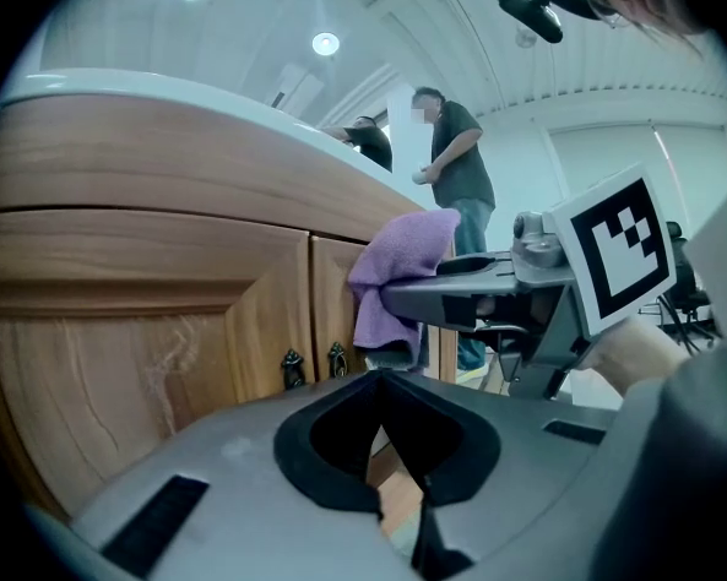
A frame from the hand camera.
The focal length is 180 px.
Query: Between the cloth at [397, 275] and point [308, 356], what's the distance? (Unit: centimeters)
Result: 8
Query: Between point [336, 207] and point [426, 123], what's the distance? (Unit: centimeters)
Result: 345
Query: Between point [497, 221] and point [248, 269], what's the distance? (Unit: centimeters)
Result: 256
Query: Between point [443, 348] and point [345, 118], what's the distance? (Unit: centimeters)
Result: 512
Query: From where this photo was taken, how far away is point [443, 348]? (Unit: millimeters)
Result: 285
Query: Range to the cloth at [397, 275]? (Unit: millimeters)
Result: 135
